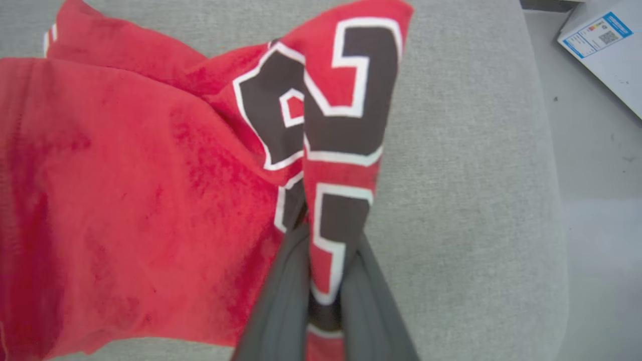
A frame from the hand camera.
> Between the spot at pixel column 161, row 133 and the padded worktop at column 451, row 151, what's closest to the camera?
The spot at pixel column 161, row 133
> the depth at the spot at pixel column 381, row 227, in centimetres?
15.7 centimetres
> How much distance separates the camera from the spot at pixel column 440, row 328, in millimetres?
157 millimetres
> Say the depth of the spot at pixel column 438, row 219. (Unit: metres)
0.161 metres
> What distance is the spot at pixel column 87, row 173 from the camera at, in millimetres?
131 millimetres
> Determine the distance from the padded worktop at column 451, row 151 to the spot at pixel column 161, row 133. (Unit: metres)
0.178 metres
